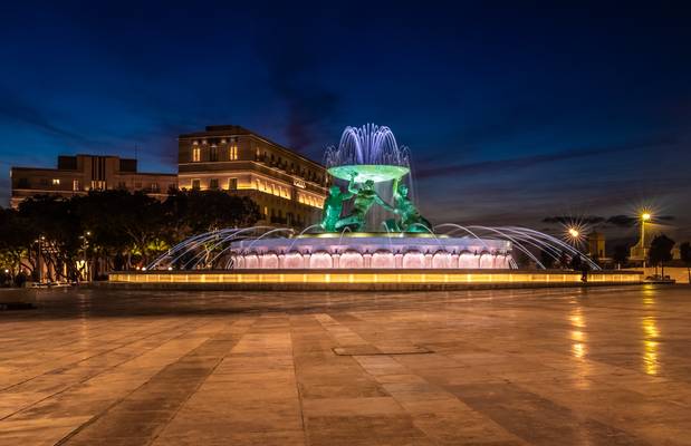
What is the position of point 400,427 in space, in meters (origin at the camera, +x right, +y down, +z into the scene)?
(0.48, 1.79, 6.35)

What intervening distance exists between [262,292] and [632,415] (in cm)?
2832

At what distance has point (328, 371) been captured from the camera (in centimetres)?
955

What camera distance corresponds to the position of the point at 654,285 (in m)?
41.0

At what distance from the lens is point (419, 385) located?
8383mm

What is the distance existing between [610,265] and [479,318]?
202 feet

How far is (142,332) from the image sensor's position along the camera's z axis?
15.6m

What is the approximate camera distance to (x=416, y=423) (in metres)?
6.50

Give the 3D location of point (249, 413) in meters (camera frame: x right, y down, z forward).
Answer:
(-0.93, 1.84, 7.02)

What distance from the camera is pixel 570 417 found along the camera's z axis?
22.0 ft

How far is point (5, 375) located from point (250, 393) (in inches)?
154

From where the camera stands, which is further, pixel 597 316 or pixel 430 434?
pixel 597 316

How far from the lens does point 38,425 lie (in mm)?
6719

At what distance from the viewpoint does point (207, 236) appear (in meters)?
66.4

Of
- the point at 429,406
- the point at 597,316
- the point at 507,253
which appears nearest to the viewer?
the point at 429,406

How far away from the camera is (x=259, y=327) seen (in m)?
16.2

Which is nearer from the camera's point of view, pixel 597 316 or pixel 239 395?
pixel 239 395

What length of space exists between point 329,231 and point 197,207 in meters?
26.4

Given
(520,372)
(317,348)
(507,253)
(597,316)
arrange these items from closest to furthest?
1. (520,372)
2. (317,348)
3. (597,316)
4. (507,253)

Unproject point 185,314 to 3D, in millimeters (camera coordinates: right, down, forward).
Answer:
(-4566, 2634, 20750)

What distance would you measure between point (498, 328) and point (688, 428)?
8944 millimetres

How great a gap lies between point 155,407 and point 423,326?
925 centimetres

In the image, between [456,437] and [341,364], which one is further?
[341,364]
